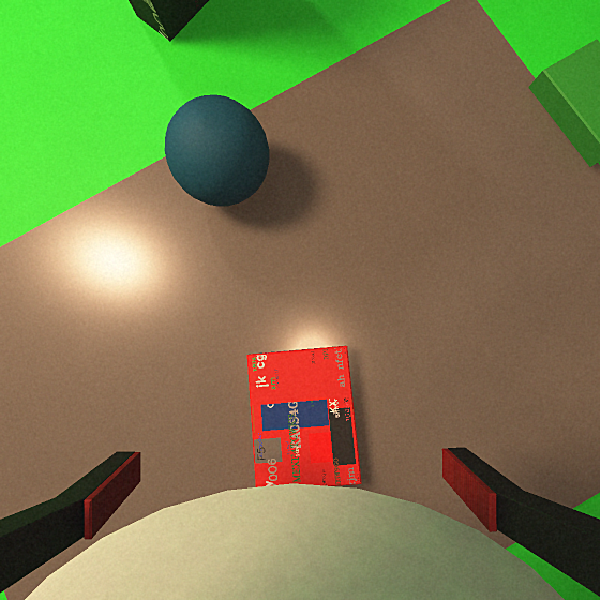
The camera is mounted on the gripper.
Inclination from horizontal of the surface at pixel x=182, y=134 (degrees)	24
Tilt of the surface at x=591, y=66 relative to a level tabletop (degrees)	0
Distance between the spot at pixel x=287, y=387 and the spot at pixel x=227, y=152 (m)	0.127
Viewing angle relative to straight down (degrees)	7
